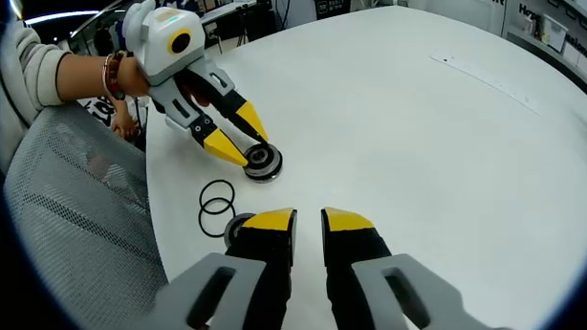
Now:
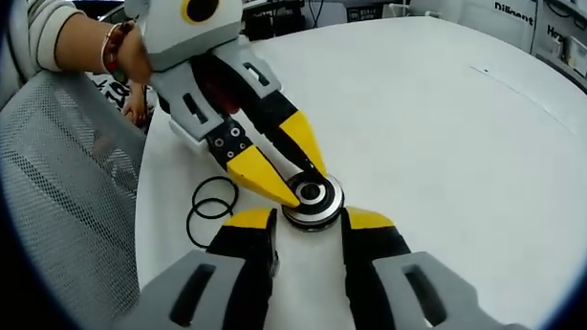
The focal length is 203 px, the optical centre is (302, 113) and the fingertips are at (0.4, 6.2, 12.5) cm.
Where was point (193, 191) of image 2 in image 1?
[199, 193]
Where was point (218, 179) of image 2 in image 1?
[217, 181]
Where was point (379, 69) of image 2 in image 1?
[341, 69]
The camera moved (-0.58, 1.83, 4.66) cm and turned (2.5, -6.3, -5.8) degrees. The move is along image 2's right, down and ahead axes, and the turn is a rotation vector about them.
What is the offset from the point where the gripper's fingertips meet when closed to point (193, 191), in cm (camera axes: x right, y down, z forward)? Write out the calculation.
Match in image 1: (199, 193)
Lens distortion: too large to triangulate
Depth ≈ 15.6 cm
Right of the camera ≈ -10.0 cm
Down from the camera ≈ 7.2 cm
Offset = (right, down, depth) − fingertips = (-10.0, 7.2, 15.6) − (0.4, 6.2, 12.5) = (-10.4, 1.0, 3.1) cm
Would the fingertips close on that exact spot? no
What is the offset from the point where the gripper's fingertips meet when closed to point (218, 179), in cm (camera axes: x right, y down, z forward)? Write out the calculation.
Match in image 1: (217, 181)
Lens distortion: too large to triangulate
Depth ≈ 16.8 cm
Right of the camera ≈ -7.7 cm
Down from the camera ≈ 6.1 cm
Offset = (right, down, depth) − fingertips = (-7.7, 6.1, 16.8) − (0.4, 6.2, 12.5) = (-8.1, -0.1, 4.3) cm
Would the fingertips close on that exact spot? no
